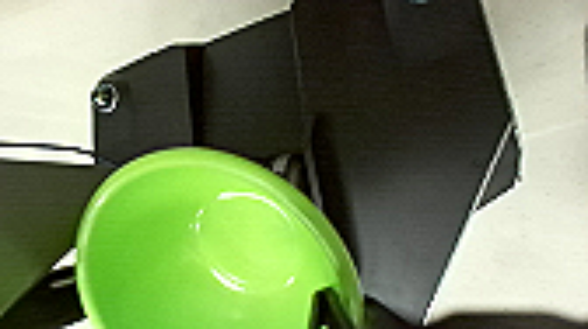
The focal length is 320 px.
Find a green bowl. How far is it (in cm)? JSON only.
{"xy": [211, 250], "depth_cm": 17.8}
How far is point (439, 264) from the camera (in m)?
0.35
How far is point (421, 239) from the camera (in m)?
0.36
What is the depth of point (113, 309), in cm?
15.9
